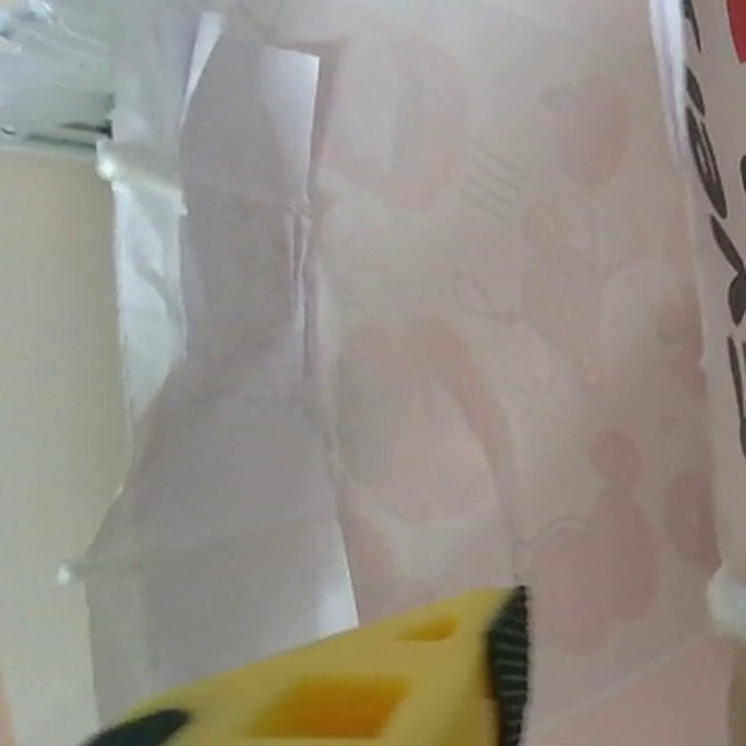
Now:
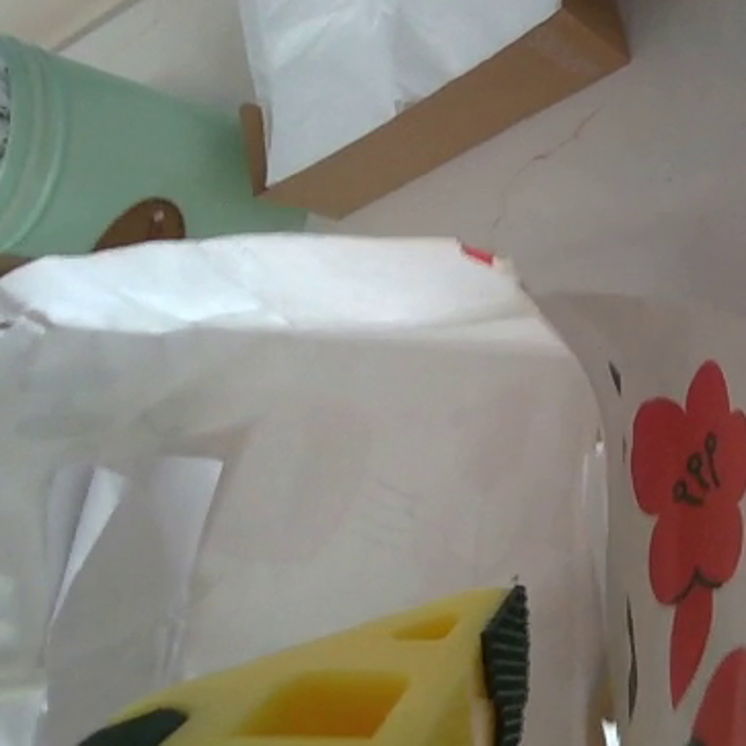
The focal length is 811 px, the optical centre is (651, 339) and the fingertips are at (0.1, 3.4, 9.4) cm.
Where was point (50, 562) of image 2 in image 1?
[171, 78]
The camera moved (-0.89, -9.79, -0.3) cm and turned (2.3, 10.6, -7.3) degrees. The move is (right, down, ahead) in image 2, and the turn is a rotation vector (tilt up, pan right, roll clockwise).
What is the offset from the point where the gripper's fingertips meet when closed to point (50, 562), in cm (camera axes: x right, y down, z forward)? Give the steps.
In image 1: (171, 78)
Lens distortion: small
Without the rotation = (171, 78) rotated by (-2.3, -10.6, 7.3) degrees = (-7, 4)
Disparity in y = 4 - 562 = -558 px
Pixels from centre = 4 - 339 = -335 px
Depth = (focal length · move down - pixels from centre · move ahead) / disparity = (811 · (-9.79) - (-335) · (-0.3)) / (-558) = (-7939.69 - 100.5) / (-558) = -8040.19 / (-558) = 14.4 cm
Right of the camera = (x - centre x) · depth / focal length = (50 - 651) · 14.4 / 811 = -10.7 cm
Down from the camera = (y - centre y) · depth / focal length = (562 - 339) · 14.4 / 811 = 4.0 cm
Offset = (right, down, depth) - fingertips = (-10.7, 4.0, 14.4) - (0.1, 3.4, 9.4) = (-10.8, 0.6, 5.0) cm
Between the fingers? no
